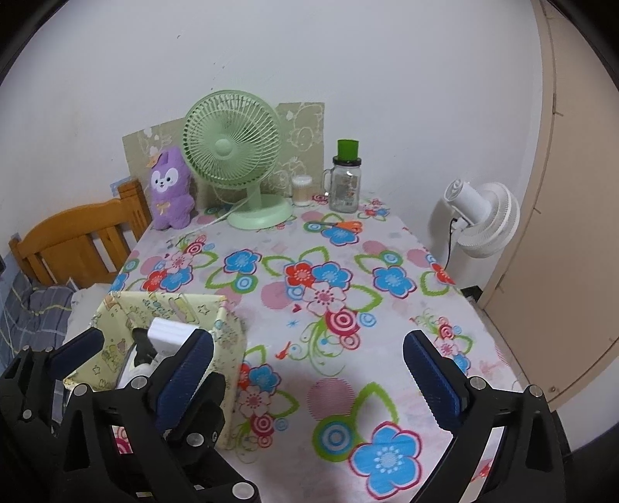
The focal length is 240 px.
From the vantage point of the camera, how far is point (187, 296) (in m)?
0.251

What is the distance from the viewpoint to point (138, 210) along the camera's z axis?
571 mm

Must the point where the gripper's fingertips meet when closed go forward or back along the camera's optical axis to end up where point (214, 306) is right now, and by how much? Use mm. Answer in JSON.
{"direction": "forward", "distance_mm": 127}

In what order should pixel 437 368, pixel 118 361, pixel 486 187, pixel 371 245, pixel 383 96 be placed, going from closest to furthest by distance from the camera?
pixel 437 368, pixel 118 361, pixel 371 245, pixel 383 96, pixel 486 187

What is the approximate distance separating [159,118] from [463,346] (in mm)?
851

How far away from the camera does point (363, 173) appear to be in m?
0.689

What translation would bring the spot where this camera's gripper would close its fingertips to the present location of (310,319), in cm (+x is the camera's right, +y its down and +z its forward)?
(0.2, 4.3, 21.7)

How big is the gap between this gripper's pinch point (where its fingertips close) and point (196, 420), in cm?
7.7

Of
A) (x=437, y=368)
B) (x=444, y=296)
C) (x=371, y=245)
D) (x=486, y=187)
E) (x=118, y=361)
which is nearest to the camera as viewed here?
(x=437, y=368)

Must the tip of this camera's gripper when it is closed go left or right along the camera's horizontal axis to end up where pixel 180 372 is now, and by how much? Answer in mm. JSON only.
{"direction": "left", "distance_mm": 51}

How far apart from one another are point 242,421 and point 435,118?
895mm

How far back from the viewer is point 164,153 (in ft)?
1.686

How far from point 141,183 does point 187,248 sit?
1.047 ft

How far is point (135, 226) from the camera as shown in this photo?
599 millimetres

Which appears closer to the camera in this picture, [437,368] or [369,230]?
[437,368]

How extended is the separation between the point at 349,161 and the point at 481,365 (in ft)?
1.646

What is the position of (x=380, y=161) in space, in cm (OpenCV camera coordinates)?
(22.8, -32.5, 66.9)

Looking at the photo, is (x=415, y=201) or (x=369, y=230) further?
(x=415, y=201)

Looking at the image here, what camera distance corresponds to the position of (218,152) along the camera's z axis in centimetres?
39.1

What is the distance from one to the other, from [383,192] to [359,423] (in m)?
0.693

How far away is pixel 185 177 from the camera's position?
533mm

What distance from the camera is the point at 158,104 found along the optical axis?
0.441 metres

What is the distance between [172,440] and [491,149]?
1125mm

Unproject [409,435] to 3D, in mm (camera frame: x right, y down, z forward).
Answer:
(117, 195, 204)

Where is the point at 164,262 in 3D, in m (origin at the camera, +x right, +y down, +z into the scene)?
(-0.316, -0.005, 0.458)

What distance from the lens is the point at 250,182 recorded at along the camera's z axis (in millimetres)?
472

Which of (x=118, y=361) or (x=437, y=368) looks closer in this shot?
(x=437, y=368)
